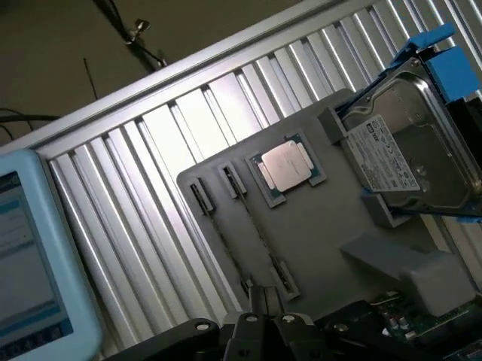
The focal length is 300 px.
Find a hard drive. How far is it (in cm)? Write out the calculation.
Position in the image: (409, 153)
Opposite edges: (372, 86), (442, 213)
Size in the image = sqrt((442 - 372)^2 + (213 - 86)^2) = 145 px
True size ≈ 10.1 cm
Distance from the camera = focal length * true size / size in the image = 300 * 10.1 / 145 = 20.9 cm
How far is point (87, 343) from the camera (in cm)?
26.9
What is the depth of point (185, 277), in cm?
31.0
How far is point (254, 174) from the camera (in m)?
0.296
